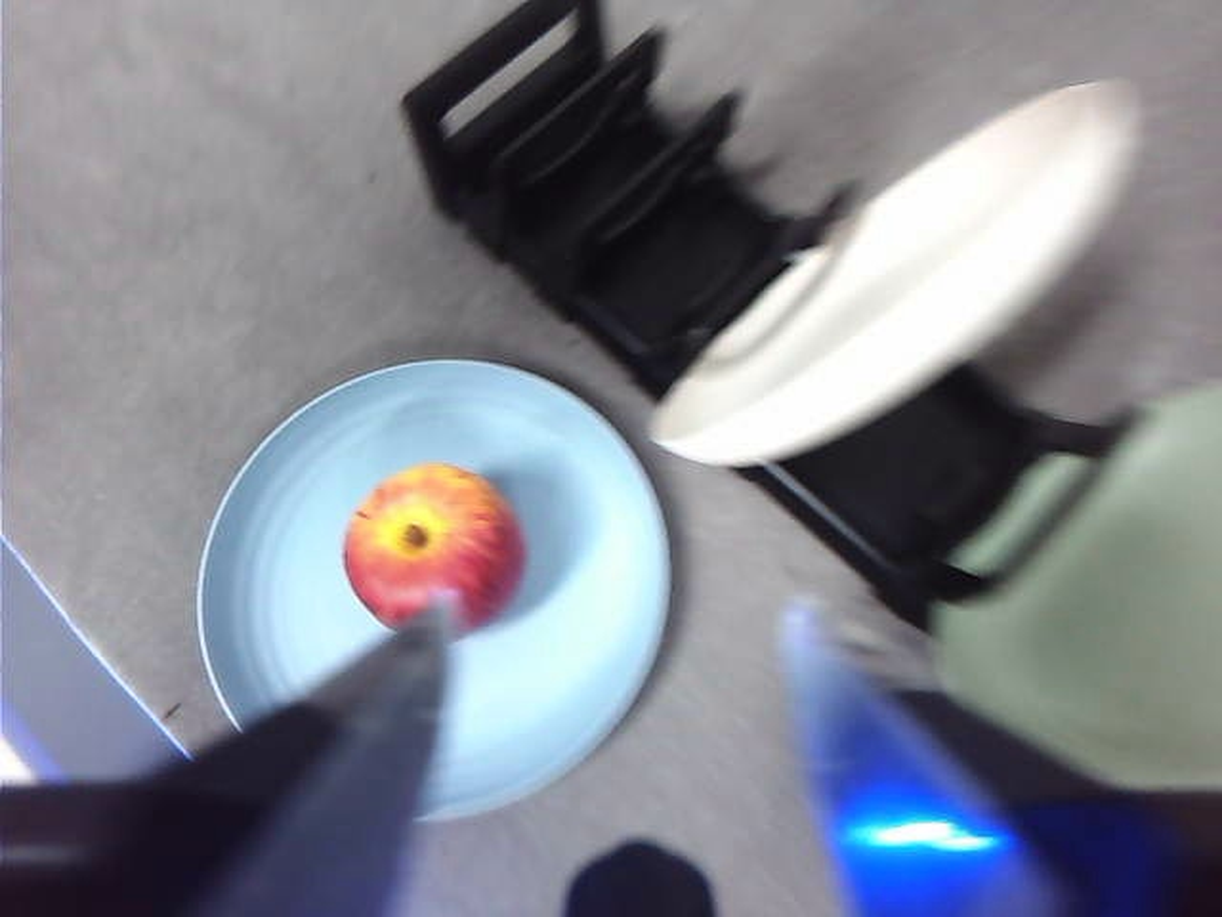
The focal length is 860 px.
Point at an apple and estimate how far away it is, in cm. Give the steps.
Position in the image: (434, 533)
Edges: (346, 543), (524, 548)
Size in the image = sqrt((524 - 346)**2 + (548 - 543)**2) = 178 px
Real size ~ 6.9 cm
Depth = focal length * real size / size in the image = 860 * 6.9 / 178 = 33.3 cm
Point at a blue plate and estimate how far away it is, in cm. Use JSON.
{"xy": [548, 677], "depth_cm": 38.2}
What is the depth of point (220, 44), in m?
0.49
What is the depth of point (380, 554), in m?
0.33
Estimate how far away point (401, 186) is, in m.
0.46
